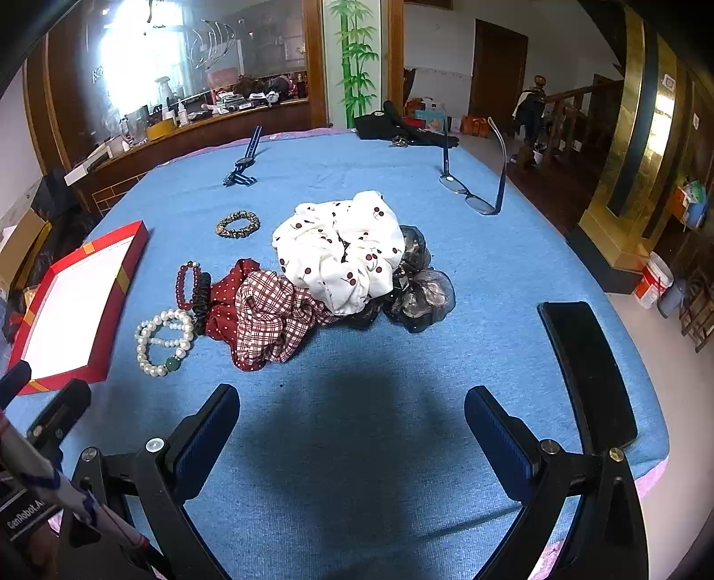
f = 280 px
How far is the point at 386,476 from me, looking through this camera? Round it. Tell me briefly. The depth is 15 centimeters.
How much distance lies between the point at 467,111 and the point at 296,461, point to point? Round it. Tell me briefly. I get 484 centimeters.
What depth would a depth sensor at the camera report for the point at 496,152? Round it. Tell me briefly. About 281 centimeters.
What's farther from the viewpoint: the point at 155,422 or the point at 244,522? Tell me briefly. The more distant is the point at 155,422.
